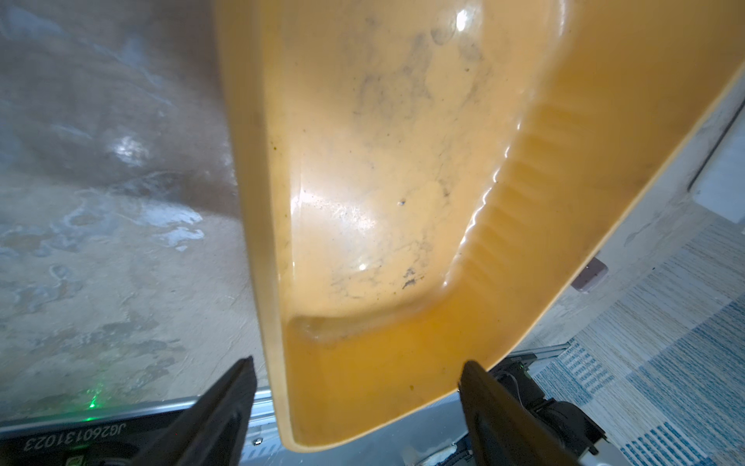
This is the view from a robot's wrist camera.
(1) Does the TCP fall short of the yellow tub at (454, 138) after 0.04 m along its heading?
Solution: yep
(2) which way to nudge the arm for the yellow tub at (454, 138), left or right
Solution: right
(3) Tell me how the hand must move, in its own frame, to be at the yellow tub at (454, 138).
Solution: right 0.048 m, up 0.065 m, forward 0.080 m
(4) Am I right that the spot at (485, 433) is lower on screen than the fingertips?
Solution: yep
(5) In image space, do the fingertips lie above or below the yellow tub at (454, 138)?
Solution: below
